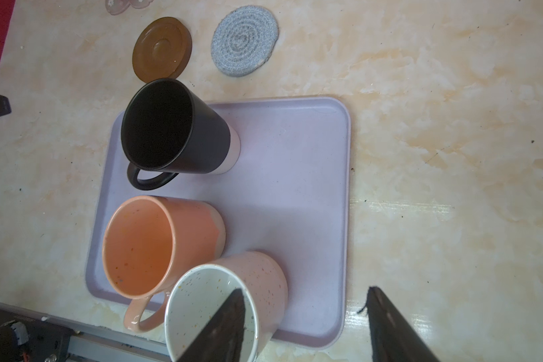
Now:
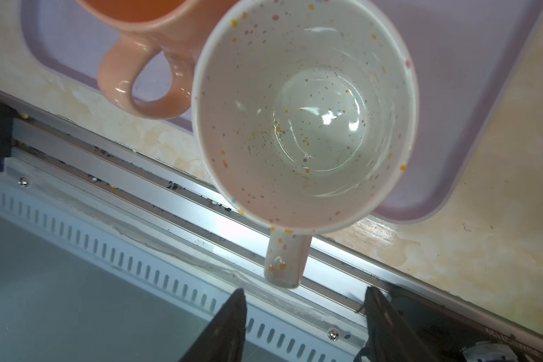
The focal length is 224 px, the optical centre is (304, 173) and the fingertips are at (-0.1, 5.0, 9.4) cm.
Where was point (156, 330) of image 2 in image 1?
out of view
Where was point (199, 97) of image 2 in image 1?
[167, 323]
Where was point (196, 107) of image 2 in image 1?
[165, 329]
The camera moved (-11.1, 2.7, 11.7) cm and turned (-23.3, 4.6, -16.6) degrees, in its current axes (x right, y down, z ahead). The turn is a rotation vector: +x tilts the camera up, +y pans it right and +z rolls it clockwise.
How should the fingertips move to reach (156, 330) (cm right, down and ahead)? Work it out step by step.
Match in image 1: out of view, so can't triangulate
Depth ~ 24.8 cm
Right of the camera ~ -16.4 cm
Down from the camera ~ 16.4 cm
Offset = (right, down, depth) - fingertips = (-16.4, 16.4, 24.8) - (-0.1, 5.0, 9.4) = (-16.3, 11.4, 15.4) cm
Between the fingers? no
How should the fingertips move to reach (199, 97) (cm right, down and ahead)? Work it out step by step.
Match in image 1: (167, 323)
Lens distortion: small, but non-square pixels can throw off triangulation
Depth ~ 9.2 cm
Right of the camera ~ -4.3 cm
Down from the camera ~ -2.9 cm
Offset = (right, down, depth) - fingertips = (-4.3, -2.9, 9.2) - (-0.1, 5.0, 9.4) = (-4.2, -7.9, -0.2) cm
Between the fingers? no
